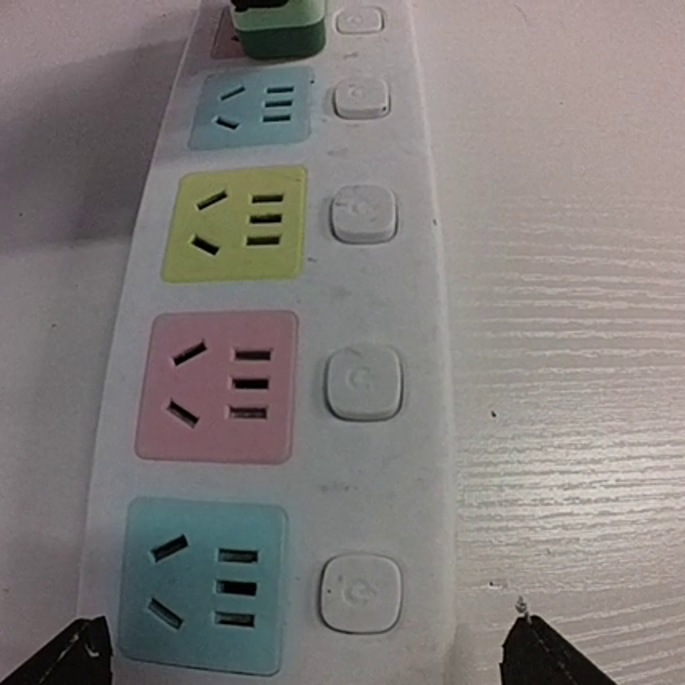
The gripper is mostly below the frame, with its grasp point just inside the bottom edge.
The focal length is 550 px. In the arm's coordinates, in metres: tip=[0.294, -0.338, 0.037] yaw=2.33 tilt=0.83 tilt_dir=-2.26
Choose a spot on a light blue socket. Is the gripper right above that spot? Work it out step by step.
Light blue socket: pixel (207, 583)
Spot straight below the gripper: (306, 655)
Error right in the image ~ -0.020 m
Error up in the image ~ 0.014 m
Image right, in the arm's axes = (cos(yaw), sin(yaw)) = (cos(2.33), sin(2.33)) = (-0.688, 0.725)
Image up, in the arm's axes = (-sin(yaw), cos(yaw)) = (-0.725, -0.688)
Move = error right * image right + error up * image up = -0.020 * (-0.688, 0.725) + 0.014 * (-0.725, -0.688) = (0.004, -0.024) m
Target = tip + move = (0.294, -0.338) + (0.004, -0.024) = (0.298, -0.362) m
Length of the move = sqrt(0.004**2 + (-0.024)**2) = 0.024 m
Lined up (within 0.02 m)? 0.024 >= 0.02, so no
